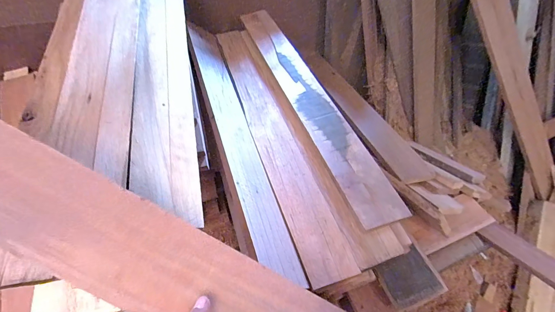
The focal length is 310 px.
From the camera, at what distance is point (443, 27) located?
1.275m

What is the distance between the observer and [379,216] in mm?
656

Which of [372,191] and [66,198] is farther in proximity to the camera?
[372,191]

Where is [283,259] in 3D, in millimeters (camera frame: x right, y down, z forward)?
(12, 205, 605)

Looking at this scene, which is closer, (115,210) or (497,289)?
(115,210)

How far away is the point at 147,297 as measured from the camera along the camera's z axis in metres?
0.334

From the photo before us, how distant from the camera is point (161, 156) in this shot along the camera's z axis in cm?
50.9

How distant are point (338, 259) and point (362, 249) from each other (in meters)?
0.059

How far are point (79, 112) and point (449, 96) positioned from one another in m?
1.660

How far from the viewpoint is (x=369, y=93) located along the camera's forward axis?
1502 mm

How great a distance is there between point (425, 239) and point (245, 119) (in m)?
0.593

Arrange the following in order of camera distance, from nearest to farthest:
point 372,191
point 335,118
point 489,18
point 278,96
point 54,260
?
point 54,260 < point 372,191 < point 335,118 < point 278,96 < point 489,18

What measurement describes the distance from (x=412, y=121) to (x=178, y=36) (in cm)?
105.8

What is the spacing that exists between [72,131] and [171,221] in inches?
9.73

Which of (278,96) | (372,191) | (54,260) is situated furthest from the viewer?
(278,96)

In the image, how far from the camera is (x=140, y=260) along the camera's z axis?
345 millimetres

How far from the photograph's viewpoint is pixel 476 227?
32.75 inches

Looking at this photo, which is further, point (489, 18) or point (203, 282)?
point (489, 18)

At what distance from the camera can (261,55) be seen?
3.561 ft

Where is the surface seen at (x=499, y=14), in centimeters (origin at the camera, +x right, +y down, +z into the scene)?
(80.3, -51.5, 110.8)

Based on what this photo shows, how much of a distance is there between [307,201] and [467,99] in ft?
4.696

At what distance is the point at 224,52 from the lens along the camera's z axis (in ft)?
3.703

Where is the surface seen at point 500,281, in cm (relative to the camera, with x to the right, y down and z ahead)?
(106.6, 60.0, 145.7)
